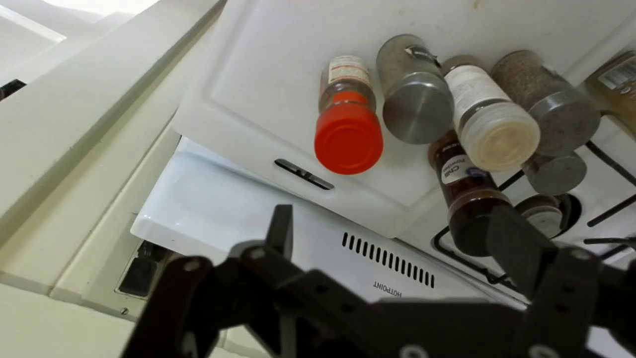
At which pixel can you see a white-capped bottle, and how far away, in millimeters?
(484,109), 235 millimeters

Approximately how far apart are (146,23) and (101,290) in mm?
541

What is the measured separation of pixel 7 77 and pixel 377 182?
0.62 m

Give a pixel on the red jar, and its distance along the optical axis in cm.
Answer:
[348, 87], 25.1 cm

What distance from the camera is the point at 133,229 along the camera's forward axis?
364 millimetres

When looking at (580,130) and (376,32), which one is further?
(376,32)

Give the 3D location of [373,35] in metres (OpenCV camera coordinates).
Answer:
(0.042, -0.117, 0.292)

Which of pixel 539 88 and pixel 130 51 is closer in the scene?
pixel 539 88

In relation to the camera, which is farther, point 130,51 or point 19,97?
point 130,51

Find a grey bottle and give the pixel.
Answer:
(544,99)

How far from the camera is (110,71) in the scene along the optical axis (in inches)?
21.23

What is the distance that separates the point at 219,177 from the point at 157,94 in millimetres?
280

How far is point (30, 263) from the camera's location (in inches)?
13.11

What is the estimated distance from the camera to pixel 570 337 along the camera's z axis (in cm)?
7.3

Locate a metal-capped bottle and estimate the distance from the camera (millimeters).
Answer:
(417, 90), 222 millimeters

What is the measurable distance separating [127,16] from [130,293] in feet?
2.64

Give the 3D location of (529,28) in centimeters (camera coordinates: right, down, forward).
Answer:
(16.4, -11.9, 28.6)

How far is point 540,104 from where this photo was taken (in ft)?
0.80

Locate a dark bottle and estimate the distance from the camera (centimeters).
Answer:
(463,189), 29.0 centimeters

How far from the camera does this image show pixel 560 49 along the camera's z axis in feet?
0.97

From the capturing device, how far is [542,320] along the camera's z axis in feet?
0.26

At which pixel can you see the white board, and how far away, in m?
(278, 99), 0.333 m

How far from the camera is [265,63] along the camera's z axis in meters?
0.31
